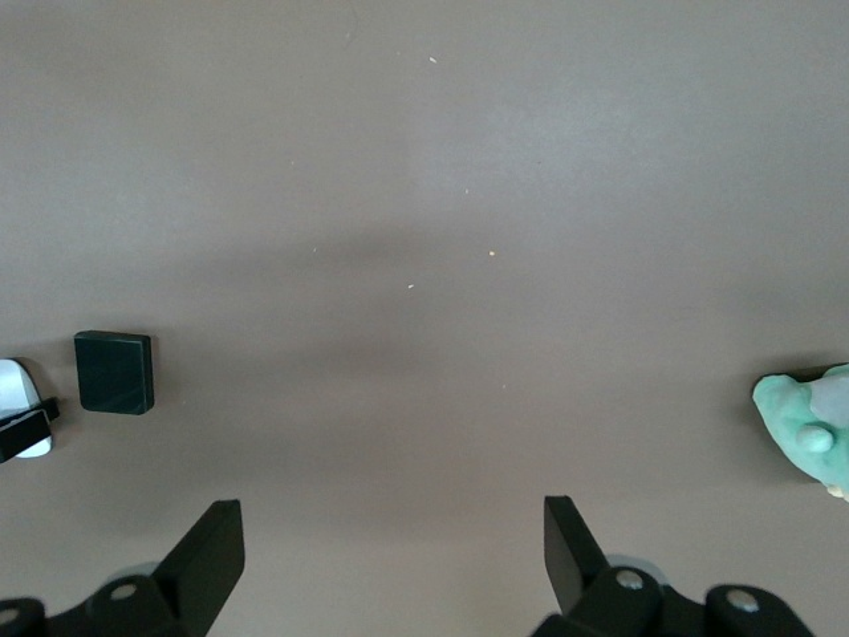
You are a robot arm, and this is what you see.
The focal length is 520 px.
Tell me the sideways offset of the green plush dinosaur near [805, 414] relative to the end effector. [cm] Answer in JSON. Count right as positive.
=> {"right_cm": 33.5}
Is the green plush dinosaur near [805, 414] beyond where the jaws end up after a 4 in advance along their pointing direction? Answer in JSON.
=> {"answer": true}
